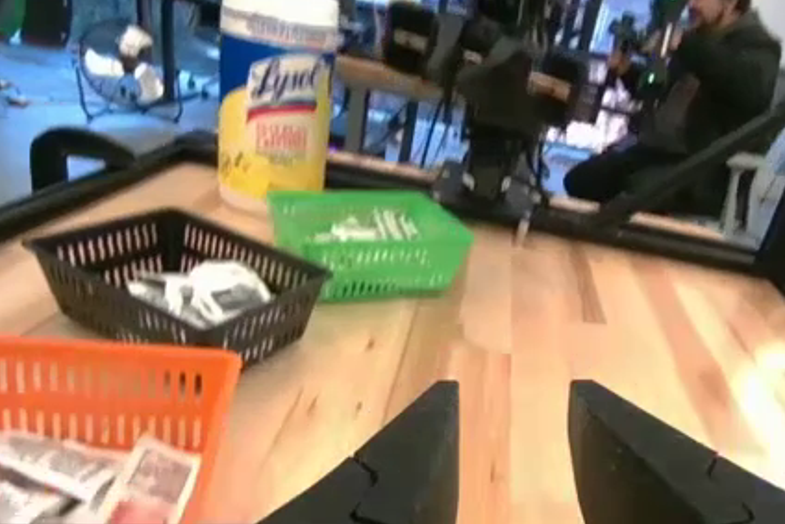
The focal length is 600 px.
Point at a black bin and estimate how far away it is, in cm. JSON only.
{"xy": [169, 252], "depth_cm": 45.6}
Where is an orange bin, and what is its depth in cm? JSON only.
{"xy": [99, 393], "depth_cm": 28.5}
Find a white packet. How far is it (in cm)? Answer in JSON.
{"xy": [71, 467], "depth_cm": 26.1}
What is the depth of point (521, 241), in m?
0.70
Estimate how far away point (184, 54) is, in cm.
400.7
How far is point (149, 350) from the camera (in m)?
0.28
